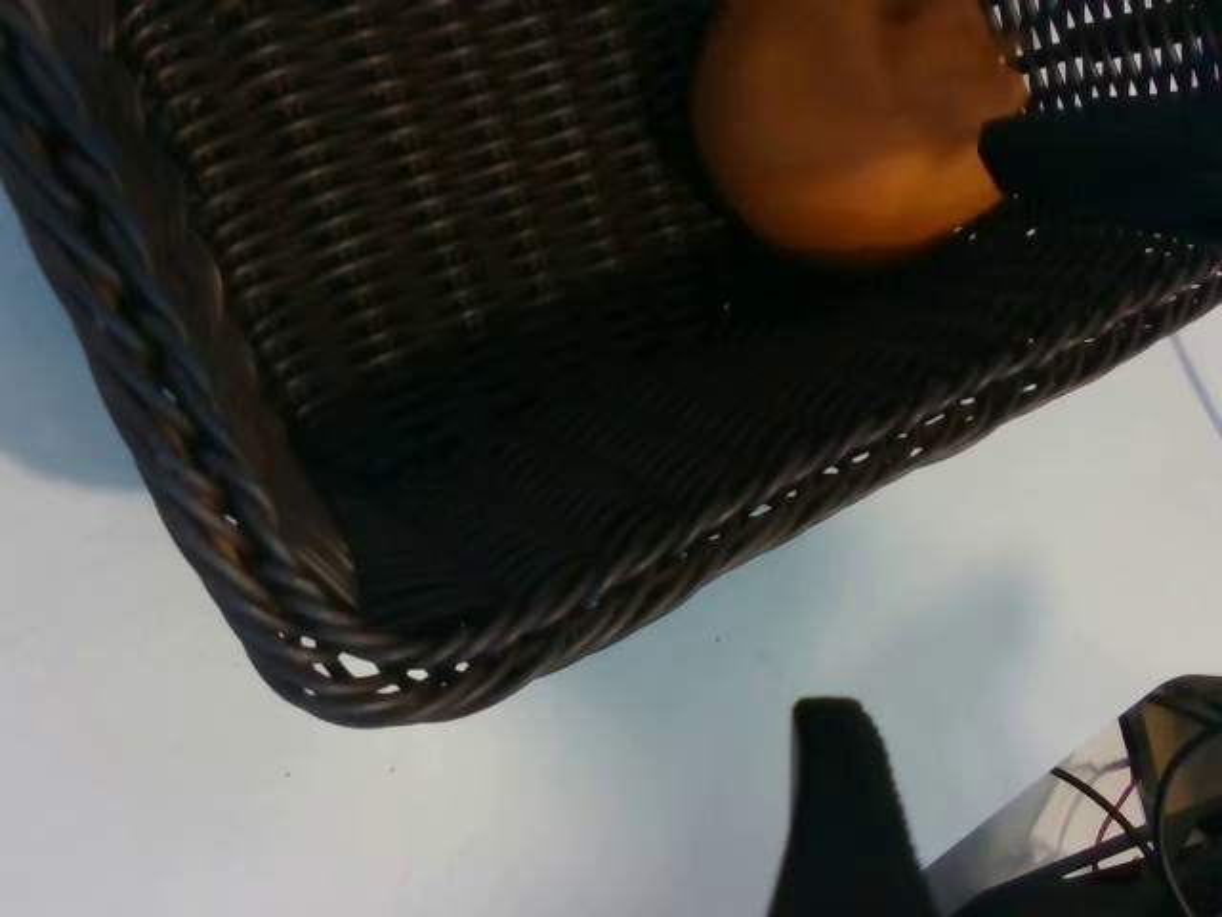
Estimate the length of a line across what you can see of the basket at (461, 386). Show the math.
True size ≈ 18.1 cm
Opposite edges: (90, 362), (1117, 362)
Size in pixels = 1117 - 90 = 1027 px
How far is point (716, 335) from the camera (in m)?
0.23
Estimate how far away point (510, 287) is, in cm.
21.1
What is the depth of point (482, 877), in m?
0.23
